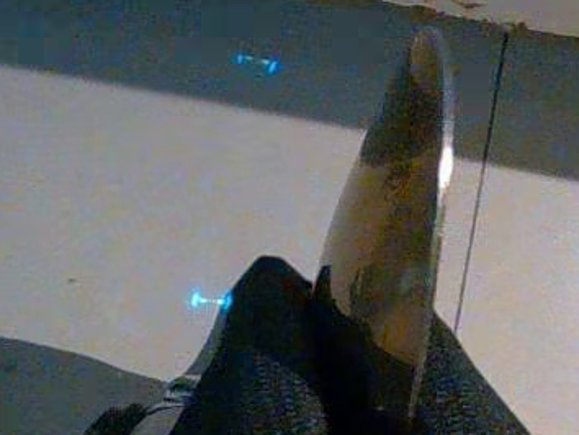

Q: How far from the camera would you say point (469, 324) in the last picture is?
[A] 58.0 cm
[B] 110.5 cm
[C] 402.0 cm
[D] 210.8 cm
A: A
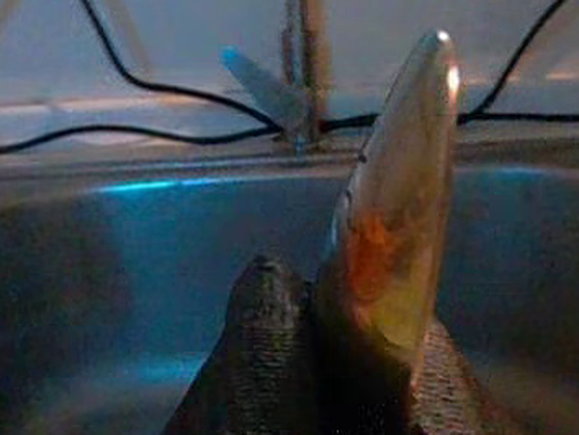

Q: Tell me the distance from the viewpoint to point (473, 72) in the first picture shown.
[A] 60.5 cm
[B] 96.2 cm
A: A
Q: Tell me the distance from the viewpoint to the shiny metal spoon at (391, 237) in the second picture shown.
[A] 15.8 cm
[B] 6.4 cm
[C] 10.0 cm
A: B
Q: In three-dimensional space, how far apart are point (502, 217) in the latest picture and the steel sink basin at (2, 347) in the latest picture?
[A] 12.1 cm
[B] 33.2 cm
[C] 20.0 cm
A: B
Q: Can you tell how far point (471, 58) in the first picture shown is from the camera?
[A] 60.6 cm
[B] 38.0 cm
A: A
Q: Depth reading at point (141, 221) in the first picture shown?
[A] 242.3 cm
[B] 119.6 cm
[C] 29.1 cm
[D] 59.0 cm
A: D
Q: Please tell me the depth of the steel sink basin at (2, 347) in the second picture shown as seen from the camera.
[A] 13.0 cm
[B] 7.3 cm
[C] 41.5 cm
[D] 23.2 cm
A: C
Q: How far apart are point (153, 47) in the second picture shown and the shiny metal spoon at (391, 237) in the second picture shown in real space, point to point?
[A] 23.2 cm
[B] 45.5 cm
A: B
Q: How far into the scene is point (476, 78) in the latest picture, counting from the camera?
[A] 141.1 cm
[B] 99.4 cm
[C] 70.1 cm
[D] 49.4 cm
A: D
